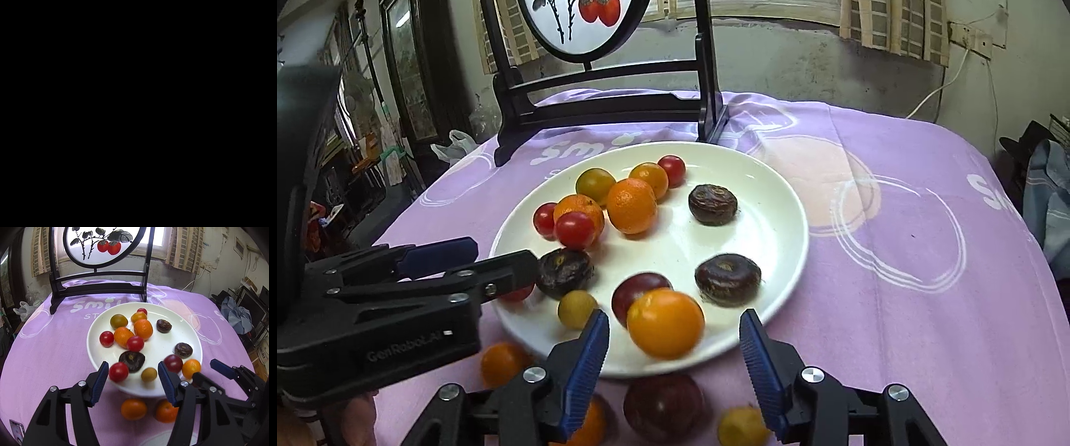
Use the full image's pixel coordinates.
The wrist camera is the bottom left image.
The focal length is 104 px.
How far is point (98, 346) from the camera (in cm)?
20.5
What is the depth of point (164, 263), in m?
0.749
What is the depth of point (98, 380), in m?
0.085
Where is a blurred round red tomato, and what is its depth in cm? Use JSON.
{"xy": [118, 372], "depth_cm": 14.3}
